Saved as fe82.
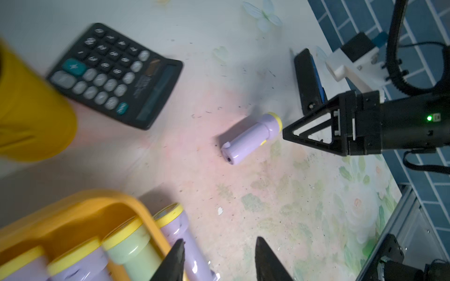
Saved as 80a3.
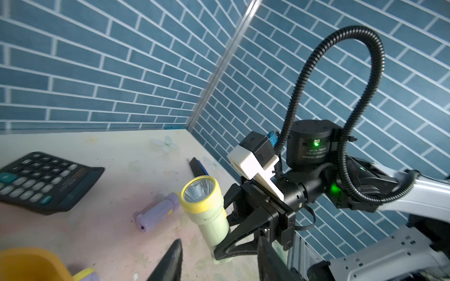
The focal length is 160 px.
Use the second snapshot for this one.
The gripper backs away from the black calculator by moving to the right.
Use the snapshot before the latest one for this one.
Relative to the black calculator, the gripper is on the right.
